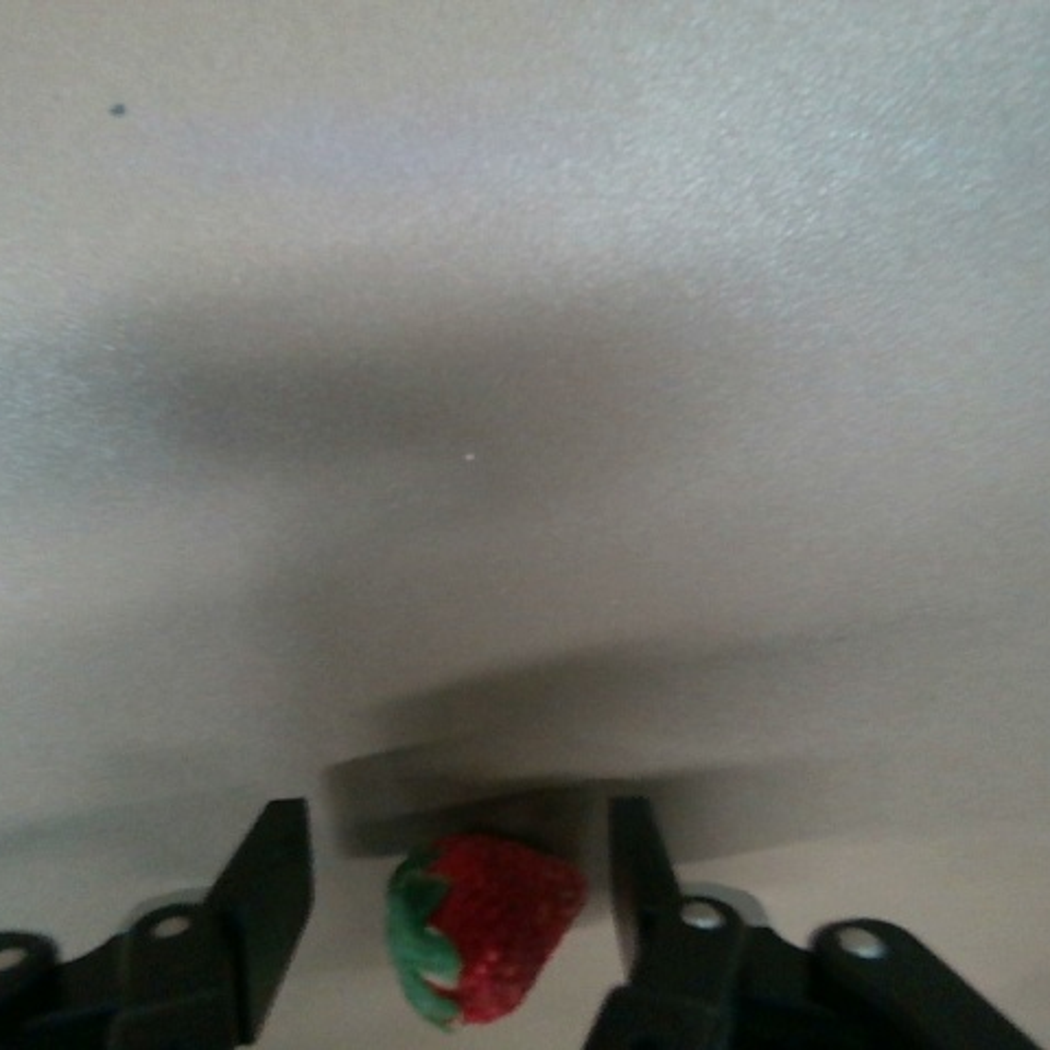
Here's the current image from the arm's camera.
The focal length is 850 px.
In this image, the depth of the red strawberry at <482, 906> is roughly 15 cm.
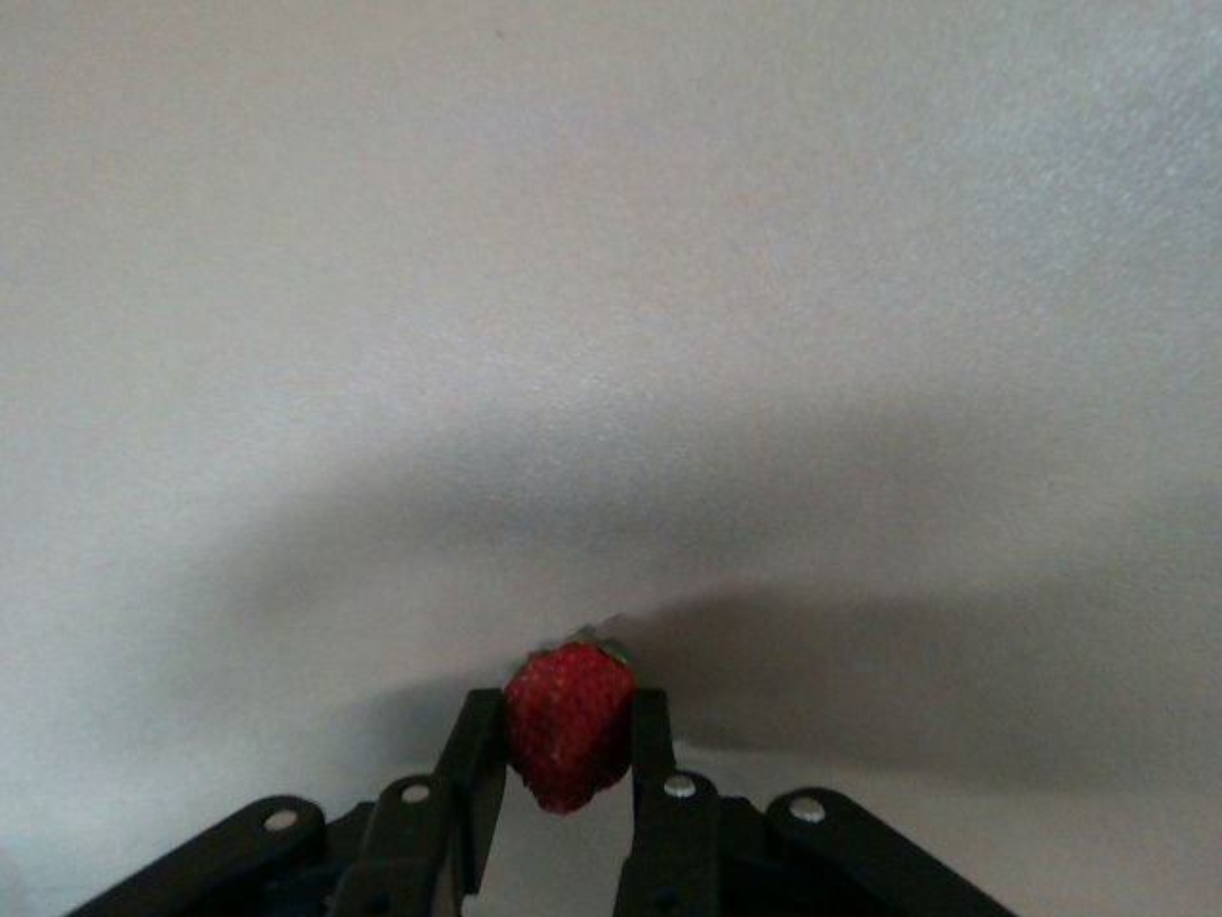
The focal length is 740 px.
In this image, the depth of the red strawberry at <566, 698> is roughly 15 cm.
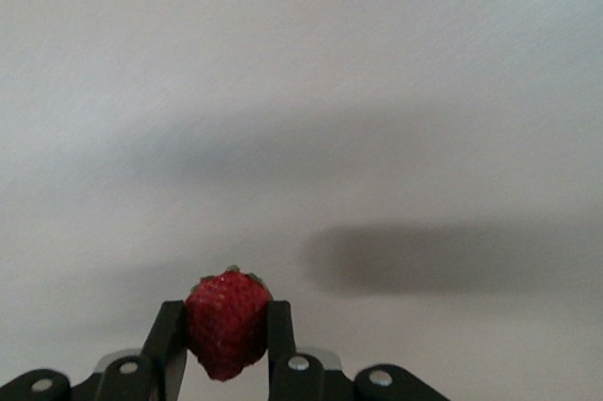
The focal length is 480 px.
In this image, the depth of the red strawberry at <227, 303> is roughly 15 cm.
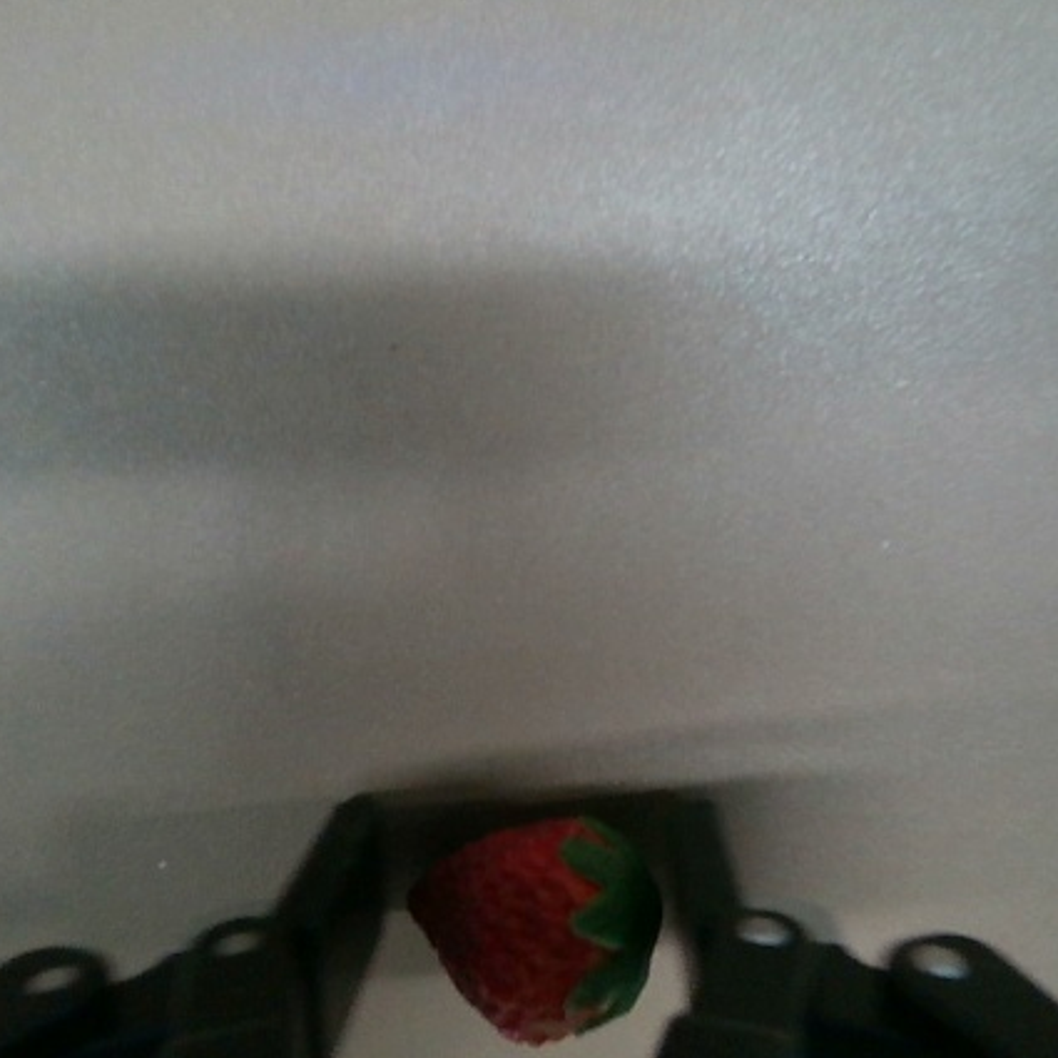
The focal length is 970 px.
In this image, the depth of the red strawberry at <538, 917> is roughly 14 cm.
